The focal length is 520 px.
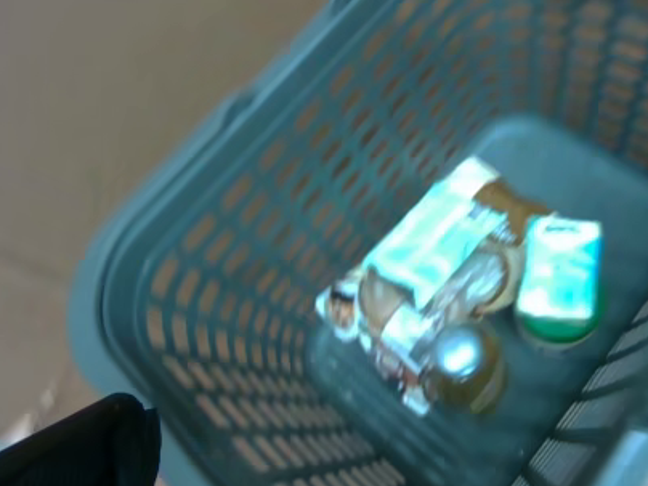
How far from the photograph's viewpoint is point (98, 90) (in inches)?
15.16

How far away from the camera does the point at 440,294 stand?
0.437m

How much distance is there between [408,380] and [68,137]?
1.053 feet

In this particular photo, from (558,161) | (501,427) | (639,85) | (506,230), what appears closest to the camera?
(639,85)

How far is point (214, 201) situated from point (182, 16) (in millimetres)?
149

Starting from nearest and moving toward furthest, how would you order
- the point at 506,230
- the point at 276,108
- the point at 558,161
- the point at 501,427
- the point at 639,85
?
the point at 276,108 → the point at 639,85 → the point at 501,427 → the point at 506,230 → the point at 558,161

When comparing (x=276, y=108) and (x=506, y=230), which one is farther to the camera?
(x=506, y=230)

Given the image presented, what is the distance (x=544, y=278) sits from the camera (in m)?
0.358

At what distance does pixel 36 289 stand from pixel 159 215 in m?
0.178

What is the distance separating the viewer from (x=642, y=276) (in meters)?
0.429

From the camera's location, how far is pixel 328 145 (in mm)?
384

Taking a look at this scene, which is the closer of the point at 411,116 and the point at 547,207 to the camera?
the point at 411,116

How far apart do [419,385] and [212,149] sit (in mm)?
258

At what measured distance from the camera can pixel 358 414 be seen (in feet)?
1.563

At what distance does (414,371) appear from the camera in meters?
0.442

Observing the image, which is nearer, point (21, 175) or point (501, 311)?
point (21, 175)

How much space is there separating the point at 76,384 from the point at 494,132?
0.477 m

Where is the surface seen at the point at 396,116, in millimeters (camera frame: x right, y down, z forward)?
(60, -102, 417)

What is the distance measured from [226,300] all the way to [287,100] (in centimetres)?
15.8

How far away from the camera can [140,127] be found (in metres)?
0.419

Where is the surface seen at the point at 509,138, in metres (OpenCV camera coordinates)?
(0.192, -0.108, 0.520)

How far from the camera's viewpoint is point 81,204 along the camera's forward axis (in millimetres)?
423

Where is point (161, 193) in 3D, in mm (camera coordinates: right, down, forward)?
(-94, -29, 321)
